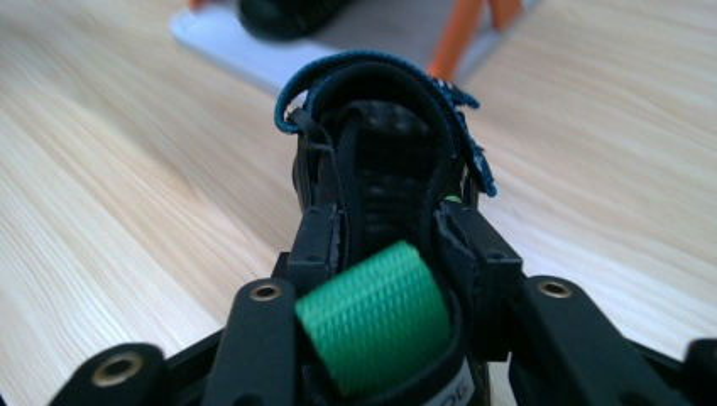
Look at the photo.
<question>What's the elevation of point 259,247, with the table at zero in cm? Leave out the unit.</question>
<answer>0.0</answer>
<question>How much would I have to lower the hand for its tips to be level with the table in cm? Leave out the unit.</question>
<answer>7.6</answer>
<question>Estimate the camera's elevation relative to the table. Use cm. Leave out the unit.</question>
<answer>17.3</answer>
